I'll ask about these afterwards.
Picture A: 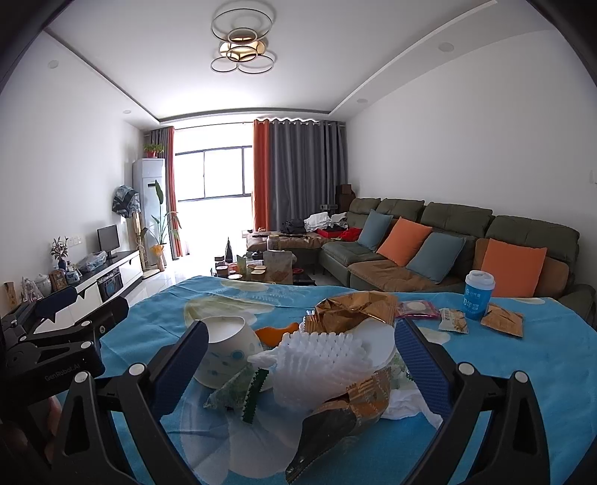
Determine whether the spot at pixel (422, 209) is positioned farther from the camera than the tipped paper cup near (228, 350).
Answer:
Yes
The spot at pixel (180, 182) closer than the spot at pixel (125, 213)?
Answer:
No
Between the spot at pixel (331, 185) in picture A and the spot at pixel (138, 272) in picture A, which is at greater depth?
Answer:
The spot at pixel (331, 185) in picture A
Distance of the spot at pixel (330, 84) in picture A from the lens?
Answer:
2.25 meters
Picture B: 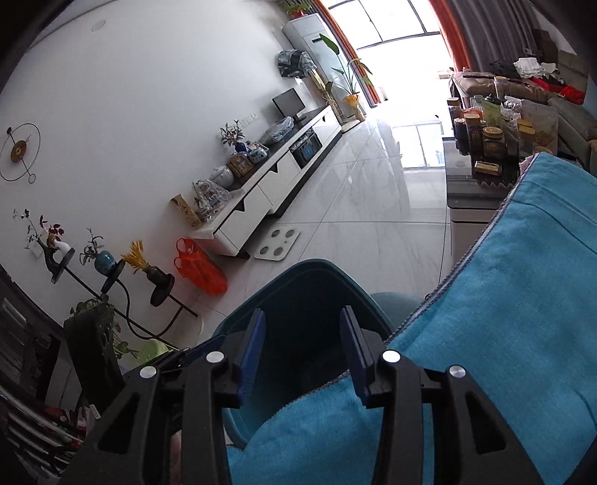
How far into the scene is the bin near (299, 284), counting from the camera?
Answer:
0.29 meters
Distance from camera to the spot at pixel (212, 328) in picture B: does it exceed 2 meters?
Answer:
No
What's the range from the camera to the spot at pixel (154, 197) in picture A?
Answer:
2.82 meters
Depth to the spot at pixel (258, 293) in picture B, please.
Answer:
0.29 meters
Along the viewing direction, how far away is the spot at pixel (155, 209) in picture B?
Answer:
1.34 meters
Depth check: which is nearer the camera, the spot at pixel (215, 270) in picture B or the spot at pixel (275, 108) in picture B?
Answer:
The spot at pixel (215, 270) in picture B
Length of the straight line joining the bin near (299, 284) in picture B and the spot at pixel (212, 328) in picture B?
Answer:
1.22 meters
